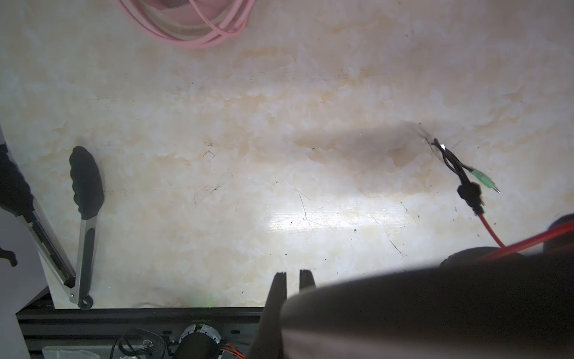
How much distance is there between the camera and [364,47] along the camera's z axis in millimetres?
245

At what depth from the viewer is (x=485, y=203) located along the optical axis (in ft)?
0.906

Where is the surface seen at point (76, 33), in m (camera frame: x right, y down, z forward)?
(-0.270, -0.161, 0.252)

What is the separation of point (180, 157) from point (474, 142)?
392 millimetres

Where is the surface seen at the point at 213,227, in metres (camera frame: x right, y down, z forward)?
(-0.112, 0.078, 0.296)

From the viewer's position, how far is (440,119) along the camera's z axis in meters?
0.258

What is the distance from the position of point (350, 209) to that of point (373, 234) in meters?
0.050

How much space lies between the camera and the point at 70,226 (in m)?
0.301

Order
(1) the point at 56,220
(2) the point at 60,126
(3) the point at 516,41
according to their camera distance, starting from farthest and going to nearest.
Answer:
(1) the point at 56,220 → (2) the point at 60,126 → (3) the point at 516,41

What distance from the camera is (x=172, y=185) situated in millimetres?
285

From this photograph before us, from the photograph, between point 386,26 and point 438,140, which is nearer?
point 386,26

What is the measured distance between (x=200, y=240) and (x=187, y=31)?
0.264 m

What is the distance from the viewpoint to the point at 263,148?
272mm

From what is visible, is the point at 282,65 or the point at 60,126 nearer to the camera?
the point at 282,65

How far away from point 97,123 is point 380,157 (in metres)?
0.385

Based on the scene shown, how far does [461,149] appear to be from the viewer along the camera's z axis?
26.4cm

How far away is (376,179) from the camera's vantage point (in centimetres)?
27.5

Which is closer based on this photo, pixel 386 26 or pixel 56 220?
pixel 386 26

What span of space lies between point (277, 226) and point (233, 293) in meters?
0.129

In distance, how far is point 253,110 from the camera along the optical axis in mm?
263

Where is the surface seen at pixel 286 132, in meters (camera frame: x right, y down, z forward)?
(-0.004, -0.048, 0.267)

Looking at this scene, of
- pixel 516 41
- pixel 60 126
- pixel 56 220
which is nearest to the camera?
pixel 516 41

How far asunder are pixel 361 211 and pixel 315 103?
0.152 metres
